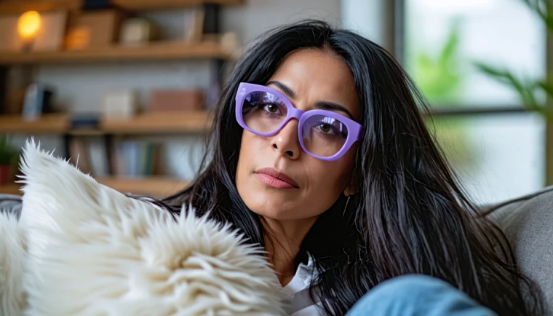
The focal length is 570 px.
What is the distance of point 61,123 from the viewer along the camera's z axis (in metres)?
3.66

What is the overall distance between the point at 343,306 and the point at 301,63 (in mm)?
468

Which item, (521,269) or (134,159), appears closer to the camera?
(521,269)

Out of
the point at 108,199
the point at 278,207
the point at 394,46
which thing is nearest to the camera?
the point at 108,199

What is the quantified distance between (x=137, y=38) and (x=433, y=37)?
1834mm

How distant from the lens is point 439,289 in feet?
2.25

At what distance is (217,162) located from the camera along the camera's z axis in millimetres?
1183

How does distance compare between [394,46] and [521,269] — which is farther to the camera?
[394,46]

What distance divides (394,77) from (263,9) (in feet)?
8.51

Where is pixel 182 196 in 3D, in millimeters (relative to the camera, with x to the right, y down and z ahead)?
(-200, 82, 1223)

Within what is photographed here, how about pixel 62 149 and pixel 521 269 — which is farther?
pixel 62 149

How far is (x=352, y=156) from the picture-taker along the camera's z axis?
3.71ft

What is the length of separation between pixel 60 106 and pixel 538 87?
10.2ft

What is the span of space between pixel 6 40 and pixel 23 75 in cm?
25

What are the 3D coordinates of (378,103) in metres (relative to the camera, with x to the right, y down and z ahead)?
(0.20, -0.11, 1.09)

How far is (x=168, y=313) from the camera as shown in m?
0.73

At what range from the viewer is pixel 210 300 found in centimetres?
75

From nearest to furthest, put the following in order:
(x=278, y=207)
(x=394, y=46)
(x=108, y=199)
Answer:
1. (x=108, y=199)
2. (x=278, y=207)
3. (x=394, y=46)

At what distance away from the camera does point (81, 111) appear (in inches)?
153

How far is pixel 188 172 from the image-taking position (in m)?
3.68

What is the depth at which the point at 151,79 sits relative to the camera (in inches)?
148

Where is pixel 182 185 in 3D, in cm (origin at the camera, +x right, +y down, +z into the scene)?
(-53, 15, 323)

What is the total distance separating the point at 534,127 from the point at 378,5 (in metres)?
1.14
